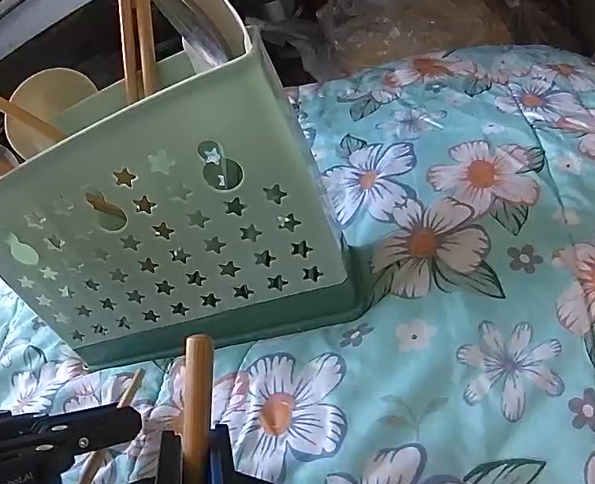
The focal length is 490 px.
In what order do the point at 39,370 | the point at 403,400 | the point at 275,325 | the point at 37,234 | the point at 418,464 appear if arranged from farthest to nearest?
the point at 39,370
the point at 275,325
the point at 37,234
the point at 403,400
the point at 418,464

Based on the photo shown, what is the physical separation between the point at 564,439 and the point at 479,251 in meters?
0.11

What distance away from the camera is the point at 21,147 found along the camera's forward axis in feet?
0.79

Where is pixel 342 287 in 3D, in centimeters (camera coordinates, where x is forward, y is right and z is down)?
(24.5, 2.3, 2.2)

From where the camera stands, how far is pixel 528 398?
0.18 metres

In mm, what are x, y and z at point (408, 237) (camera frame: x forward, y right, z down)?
(268, 62, -4)

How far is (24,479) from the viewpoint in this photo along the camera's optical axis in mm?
143

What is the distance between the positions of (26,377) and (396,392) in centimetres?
26.2

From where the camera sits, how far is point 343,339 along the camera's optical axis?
0.764 feet

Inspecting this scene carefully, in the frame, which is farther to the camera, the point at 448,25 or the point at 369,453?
the point at 448,25

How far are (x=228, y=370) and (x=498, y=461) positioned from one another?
14.4cm

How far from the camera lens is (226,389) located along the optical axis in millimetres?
238

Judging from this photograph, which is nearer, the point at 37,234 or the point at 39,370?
the point at 37,234

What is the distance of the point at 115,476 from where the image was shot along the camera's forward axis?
220 millimetres

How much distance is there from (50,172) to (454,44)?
377 mm

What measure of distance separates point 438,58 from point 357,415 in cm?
34.1

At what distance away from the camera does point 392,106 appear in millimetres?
370

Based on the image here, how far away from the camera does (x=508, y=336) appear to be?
0.656 feet

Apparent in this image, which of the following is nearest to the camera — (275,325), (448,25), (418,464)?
(418,464)

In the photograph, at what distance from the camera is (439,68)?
0.39 m

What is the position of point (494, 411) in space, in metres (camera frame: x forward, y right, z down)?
(0.179, 0.084, 0.064)

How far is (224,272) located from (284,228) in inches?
1.61

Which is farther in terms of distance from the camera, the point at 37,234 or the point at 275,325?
the point at 275,325
